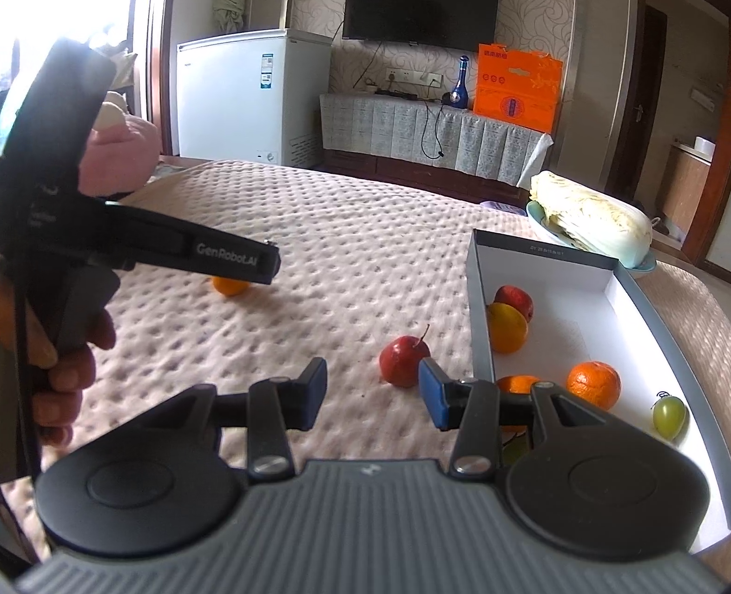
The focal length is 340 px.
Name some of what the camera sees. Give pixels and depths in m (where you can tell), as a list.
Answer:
- red apple [404,361]: 0.203 m
- green grape [668,413]
- grey box [481,315]: 0.220 m

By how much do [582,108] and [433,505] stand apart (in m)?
2.21

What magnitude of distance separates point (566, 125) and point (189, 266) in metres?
2.15

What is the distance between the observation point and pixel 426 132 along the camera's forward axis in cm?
158.3

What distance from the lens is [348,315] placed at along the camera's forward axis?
27.0cm

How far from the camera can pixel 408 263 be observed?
34.0 centimetres

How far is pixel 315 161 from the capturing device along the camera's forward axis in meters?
2.07

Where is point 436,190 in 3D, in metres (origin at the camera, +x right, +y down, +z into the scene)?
(0.375, -0.559, 1.740)

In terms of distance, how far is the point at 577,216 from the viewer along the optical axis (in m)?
0.38

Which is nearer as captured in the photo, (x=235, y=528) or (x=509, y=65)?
(x=235, y=528)

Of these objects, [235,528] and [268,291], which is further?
[268,291]

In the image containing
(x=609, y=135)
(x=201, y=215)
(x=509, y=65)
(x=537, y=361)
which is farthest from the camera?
(x=609, y=135)

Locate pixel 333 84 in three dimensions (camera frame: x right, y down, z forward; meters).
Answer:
(-0.220, -1.401, 1.977)

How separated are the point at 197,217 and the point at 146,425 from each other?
0.38 metres

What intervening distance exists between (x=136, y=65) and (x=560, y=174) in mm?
2824

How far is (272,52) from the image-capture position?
4.537ft

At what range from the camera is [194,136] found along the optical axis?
1.80 metres

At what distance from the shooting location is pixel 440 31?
4.988 feet
